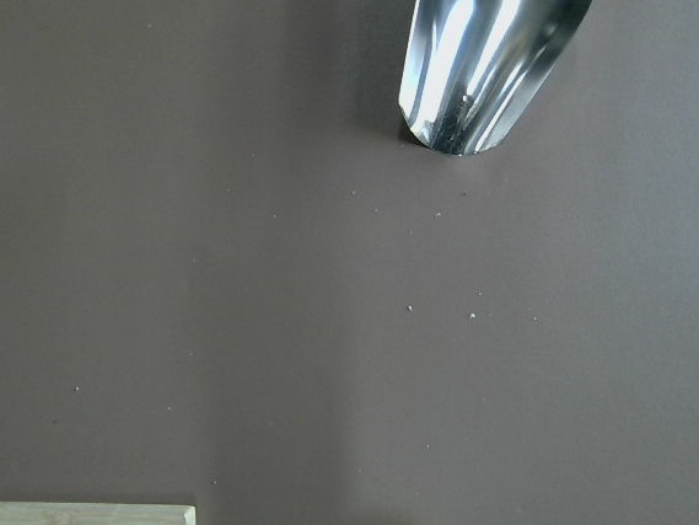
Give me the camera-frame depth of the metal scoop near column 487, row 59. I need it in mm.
Roughly 346 mm.

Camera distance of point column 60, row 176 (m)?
Roughly 0.388 m.

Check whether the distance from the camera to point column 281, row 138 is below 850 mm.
Yes.

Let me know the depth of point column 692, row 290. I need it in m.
Roughly 0.355 m.

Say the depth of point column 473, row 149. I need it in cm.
Roughly 35.6 cm.

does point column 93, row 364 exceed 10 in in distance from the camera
Yes.

